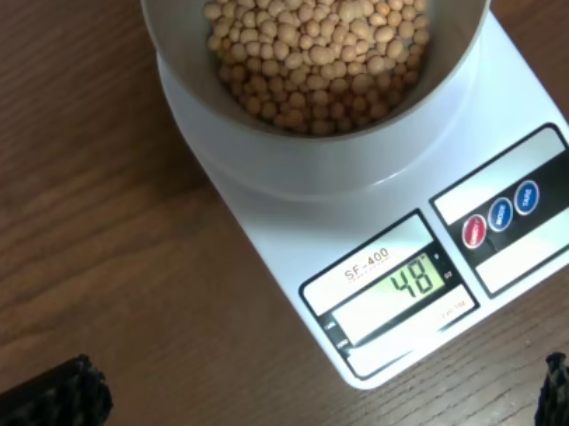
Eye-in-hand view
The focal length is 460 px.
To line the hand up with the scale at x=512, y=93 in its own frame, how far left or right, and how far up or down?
right: 9 centimeters, up: 4 centimeters
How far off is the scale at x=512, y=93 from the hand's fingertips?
17 centimeters
